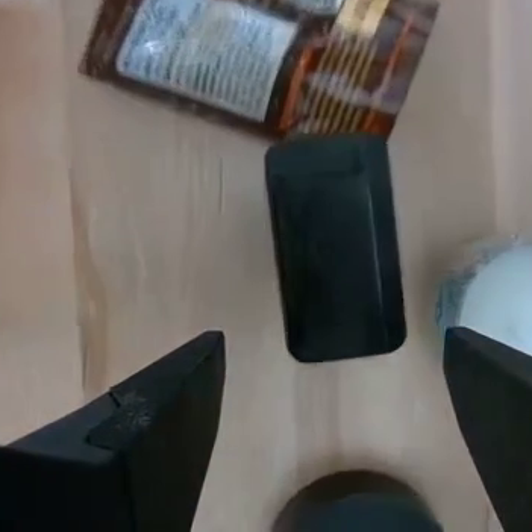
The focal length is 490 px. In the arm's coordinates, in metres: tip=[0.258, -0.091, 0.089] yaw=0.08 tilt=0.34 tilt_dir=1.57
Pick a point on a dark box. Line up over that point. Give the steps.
Dark box: at (332, 244)
Going straight down, the gripper lands at: (329, 340)
Error right in the image ≈ 0.001 m
Error up in the image ≈ 0.024 m
Image right, in the arm's axes = (cos(yaw), sin(yaw)) = (cos(0.08), sin(0.08)) = (0.997, 0.080)
Image up, in the arm's axes = (-sin(yaw), cos(yaw)) = (-0.080, 0.997)
Move = error right · image right + error up · image up = 0.001 · (0.997, 0.080) + 0.024 · (-0.080, 0.997) = (-0.001, 0.024) m
Goal = tip + move = (0.258, -0.091) + (-0.001, 0.024) = (0.257, -0.067) m
Distance to move = √((-0.001)² + 0.024²) = 0.024 m
Already lined up (within 0.02 m)? 0.024 ≥ 0.02, so no
